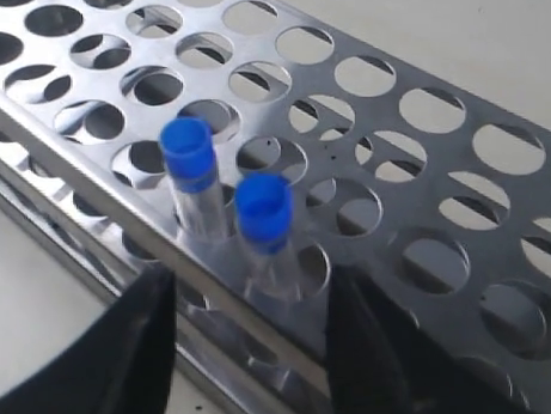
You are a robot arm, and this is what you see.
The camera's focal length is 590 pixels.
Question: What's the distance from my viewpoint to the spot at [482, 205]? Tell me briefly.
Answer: In this image, the depth of the spot at [482, 205] is roughly 17.2 cm.

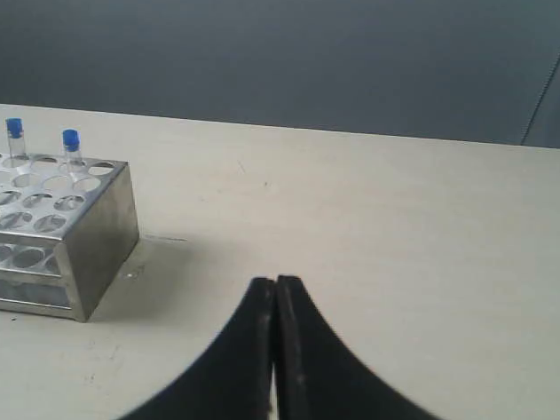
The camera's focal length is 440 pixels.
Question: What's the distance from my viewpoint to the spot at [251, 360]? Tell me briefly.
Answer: In this image, the depth of the spot at [251, 360] is roughly 7.8 cm.

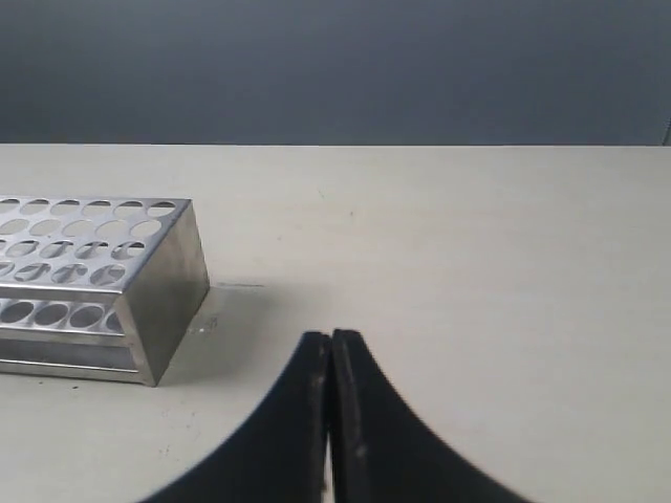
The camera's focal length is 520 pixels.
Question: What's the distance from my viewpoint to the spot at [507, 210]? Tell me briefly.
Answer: In this image, the depth of the spot at [507, 210] is roughly 52.7 cm.

